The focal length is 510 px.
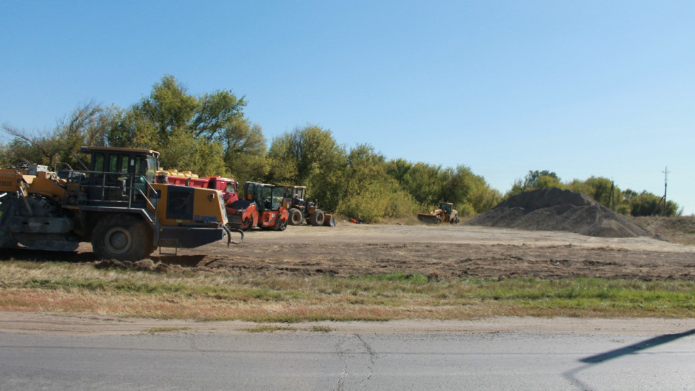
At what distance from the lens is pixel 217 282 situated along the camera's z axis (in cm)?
1123

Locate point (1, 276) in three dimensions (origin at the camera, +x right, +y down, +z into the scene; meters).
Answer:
(-7.03, 1.65, 10.33)

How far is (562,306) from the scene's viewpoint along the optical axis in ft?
32.1

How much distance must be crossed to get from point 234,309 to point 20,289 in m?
4.26

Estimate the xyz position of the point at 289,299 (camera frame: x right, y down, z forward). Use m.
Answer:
(-1.11, 1.97, 9.67)

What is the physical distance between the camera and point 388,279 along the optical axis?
1256 centimetres

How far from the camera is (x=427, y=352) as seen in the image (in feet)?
21.0

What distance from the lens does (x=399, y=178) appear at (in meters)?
76.9

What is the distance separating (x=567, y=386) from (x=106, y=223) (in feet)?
38.0

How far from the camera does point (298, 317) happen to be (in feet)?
26.5

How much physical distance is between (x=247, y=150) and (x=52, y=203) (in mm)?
34451

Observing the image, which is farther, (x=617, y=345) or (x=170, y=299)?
(x=170, y=299)

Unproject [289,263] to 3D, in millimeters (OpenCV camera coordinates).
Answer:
(-1641, 1942, 14508)

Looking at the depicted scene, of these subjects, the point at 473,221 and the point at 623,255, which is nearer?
the point at 623,255

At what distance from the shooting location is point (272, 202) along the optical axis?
2809 centimetres

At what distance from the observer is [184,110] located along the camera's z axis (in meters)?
42.4

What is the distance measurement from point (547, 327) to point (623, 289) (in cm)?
477

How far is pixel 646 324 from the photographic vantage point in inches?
335

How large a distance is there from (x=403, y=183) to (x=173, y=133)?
40474 millimetres

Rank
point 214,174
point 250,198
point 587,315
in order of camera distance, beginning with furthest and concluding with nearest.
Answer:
point 214,174
point 250,198
point 587,315

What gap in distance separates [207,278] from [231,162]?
115 feet

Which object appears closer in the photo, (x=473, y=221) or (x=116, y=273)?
(x=116, y=273)

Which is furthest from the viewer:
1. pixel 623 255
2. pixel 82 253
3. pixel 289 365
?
pixel 623 255
